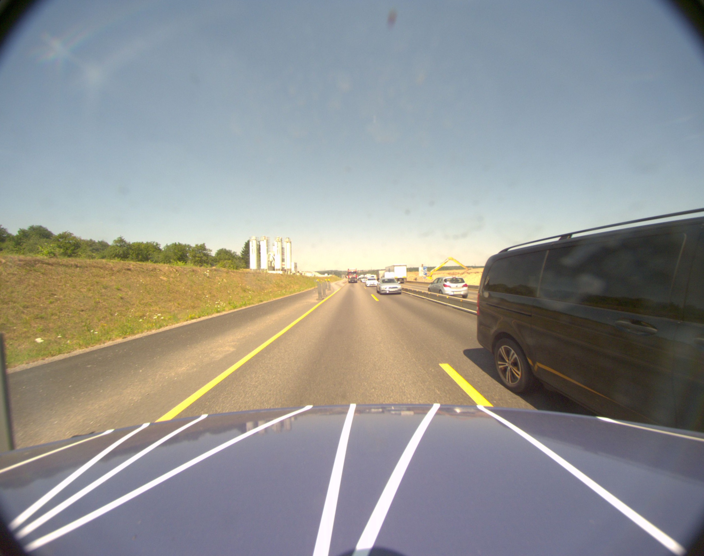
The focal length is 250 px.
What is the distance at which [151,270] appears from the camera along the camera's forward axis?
54.3 ft

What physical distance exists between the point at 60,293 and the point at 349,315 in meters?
11.9

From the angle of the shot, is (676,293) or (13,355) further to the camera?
(13,355)

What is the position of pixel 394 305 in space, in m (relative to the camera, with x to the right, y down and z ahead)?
(2.30, 1.39, 13.81)

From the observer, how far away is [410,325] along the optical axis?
8385 mm

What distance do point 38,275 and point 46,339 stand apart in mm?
4611

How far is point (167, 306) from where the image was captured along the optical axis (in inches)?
547

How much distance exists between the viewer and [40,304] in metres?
9.14

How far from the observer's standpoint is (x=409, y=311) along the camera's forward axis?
11473mm

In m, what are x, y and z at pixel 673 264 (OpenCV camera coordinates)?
(2.68, -0.14, 2.07)

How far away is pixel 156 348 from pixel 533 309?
27.3 feet

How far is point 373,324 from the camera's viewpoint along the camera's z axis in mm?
8740

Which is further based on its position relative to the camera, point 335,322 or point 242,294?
point 242,294

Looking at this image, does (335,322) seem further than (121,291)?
No

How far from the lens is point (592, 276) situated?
2128 millimetres

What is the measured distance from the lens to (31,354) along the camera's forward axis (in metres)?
6.97

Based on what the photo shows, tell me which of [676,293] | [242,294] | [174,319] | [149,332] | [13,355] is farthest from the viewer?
[242,294]

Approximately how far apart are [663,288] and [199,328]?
37.1 feet

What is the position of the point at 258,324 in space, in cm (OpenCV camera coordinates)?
(-363, 169, 952)

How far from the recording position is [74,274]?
38.2 feet

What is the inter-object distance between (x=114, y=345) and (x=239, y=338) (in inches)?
155

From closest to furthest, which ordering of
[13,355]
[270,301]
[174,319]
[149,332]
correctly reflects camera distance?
1. [13,355]
2. [149,332]
3. [174,319]
4. [270,301]

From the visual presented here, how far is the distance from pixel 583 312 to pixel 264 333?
24.6 ft
